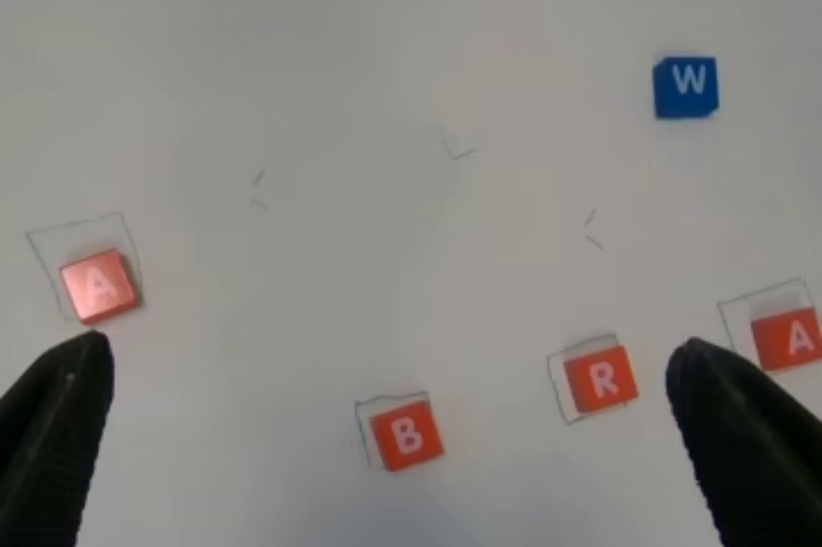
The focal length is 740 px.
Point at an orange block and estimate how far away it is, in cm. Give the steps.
Position in the image: (411, 445)
Edge pixels: (397, 407), (416, 464)
Apparent span = √((416 - 397)² + (464 - 407)²) = 60 px
Physical span ≈ 3.0 cm
Depth = focal length · physical span / apparent span = 740 · 3.0 / 60 = 37.0 cm
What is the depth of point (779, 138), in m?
0.427
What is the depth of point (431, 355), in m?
0.398
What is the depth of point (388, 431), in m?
0.379
